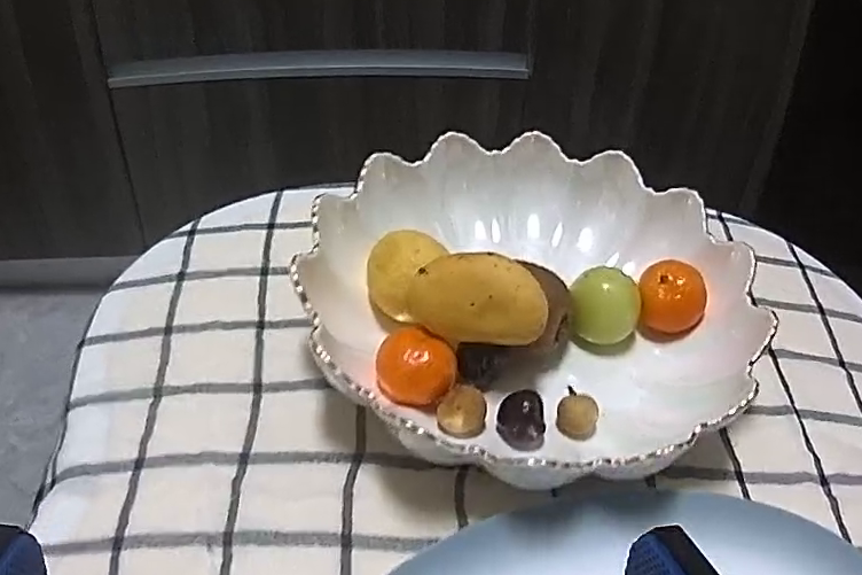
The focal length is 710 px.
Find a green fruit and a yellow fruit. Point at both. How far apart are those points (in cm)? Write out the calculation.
Green fruit: pixel (608, 304), depth ≈ 40.8 cm
Yellow fruit: pixel (468, 300), depth ≈ 37.3 cm
Offset in the image plane ≈ 9.5 cm
Depth offset = 40.8 - 37.3 = 3.5 cm
Total distance = √(offset in the image plane² + depth offset²) = √(9.5² + 3.5²) = 10.1 cm
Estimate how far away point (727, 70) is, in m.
0.87
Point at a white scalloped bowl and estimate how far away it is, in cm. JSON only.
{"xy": [525, 201], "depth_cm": 50.1}
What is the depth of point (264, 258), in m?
0.52
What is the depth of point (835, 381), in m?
0.40
